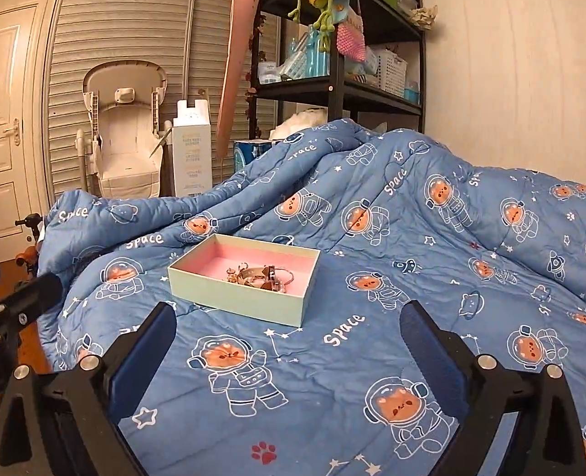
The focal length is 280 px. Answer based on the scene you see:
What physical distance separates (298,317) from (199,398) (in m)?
0.16

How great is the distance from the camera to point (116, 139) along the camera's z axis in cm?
122.9

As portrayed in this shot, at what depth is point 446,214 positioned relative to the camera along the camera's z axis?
54.2cm

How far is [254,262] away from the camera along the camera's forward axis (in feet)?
1.66

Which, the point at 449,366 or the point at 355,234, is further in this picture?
the point at 355,234

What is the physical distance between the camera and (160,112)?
138.7 cm

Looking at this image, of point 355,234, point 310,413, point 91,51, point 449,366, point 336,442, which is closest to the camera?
point 449,366

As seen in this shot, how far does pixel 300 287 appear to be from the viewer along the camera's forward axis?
1.463 feet

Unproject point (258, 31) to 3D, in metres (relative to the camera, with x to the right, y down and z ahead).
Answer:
(-0.148, -0.904, 0.984)

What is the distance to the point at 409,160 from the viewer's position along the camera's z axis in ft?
1.85

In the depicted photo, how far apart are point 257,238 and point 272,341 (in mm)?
299

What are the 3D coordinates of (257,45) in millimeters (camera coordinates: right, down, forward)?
(-154, -838, 1012)

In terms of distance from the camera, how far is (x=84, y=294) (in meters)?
0.35

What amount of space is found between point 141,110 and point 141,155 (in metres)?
0.26

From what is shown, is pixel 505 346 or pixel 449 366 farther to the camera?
pixel 505 346

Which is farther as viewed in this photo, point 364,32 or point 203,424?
point 364,32

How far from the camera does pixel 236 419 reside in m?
0.21

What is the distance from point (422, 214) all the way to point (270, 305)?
400 mm

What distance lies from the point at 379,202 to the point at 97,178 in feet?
4.46

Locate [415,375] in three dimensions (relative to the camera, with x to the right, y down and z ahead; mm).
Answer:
(140, 158, 272)

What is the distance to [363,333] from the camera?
13.36 inches

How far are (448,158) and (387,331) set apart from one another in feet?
1.48

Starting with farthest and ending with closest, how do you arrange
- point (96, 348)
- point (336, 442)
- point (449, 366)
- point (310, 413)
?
point (96, 348), point (310, 413), point (336, 442), point (449, 366)
